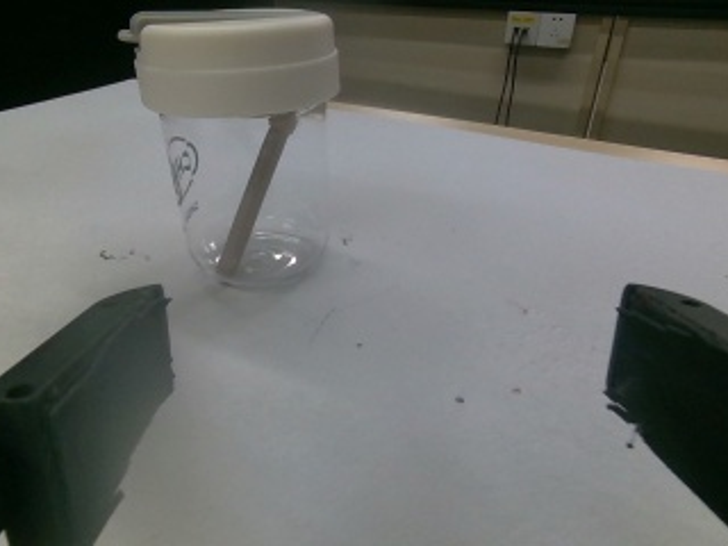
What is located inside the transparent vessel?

A straw is inside the transparent vessel.

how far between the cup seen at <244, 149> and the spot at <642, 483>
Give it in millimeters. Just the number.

173

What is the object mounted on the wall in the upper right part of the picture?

An electrical wall socket.

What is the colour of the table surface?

The table surface is white.

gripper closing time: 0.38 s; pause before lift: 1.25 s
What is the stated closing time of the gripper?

0.38 s

